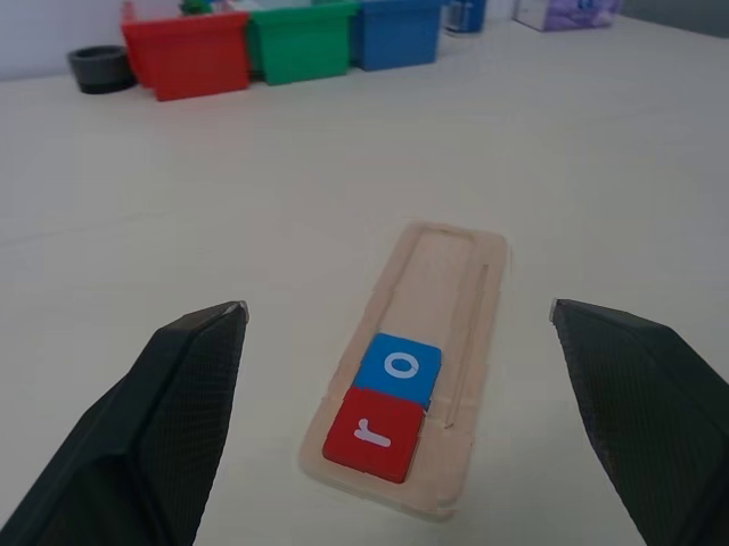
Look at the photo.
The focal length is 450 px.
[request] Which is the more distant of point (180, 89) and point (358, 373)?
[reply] Point (180, 89)
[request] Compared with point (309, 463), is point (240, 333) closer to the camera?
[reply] Yes
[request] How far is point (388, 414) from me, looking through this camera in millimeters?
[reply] Approx. 170mm
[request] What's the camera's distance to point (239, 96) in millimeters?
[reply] Approx. 471mm
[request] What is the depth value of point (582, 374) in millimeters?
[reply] Approx. 91mm
